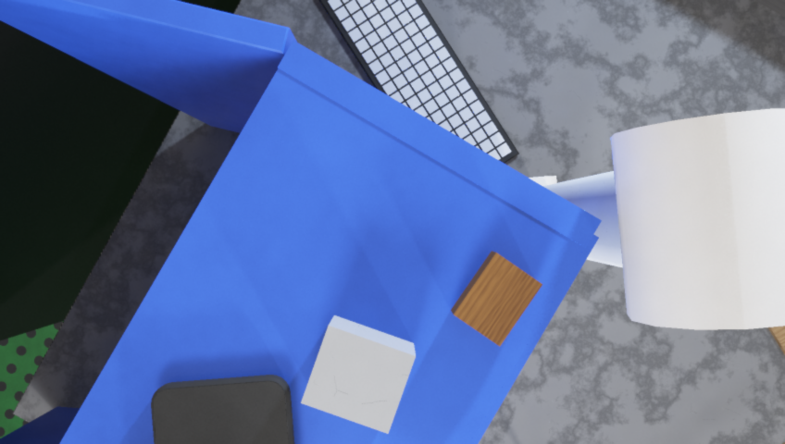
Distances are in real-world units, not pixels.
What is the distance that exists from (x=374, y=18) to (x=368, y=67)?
0.073 metres

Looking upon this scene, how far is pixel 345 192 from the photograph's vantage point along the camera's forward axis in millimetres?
337

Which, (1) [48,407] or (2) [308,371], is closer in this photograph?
(2) [308,371]

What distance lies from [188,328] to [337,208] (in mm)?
101

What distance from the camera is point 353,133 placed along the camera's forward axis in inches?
13.27

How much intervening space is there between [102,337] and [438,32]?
2.269 ft

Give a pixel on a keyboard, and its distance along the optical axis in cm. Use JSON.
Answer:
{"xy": [418, 67], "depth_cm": 96.4}

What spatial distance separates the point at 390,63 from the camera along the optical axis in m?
0.964

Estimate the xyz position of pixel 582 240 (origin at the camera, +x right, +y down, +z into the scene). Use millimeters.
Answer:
(100, 10, 337)

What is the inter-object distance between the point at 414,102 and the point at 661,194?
2.243ft

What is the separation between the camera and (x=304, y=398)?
307 millimetres

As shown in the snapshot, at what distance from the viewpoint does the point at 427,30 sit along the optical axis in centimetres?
96.4

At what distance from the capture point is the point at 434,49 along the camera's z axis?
96.4 centimetres

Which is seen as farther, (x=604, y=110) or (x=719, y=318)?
(x=604, y=110)

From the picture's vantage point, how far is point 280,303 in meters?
0.338

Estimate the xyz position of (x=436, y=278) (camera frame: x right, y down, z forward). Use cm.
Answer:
(2.3, 3.0, 33.8)

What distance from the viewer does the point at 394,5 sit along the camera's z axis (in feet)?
3.162

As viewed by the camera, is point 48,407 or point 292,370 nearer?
point 292,370
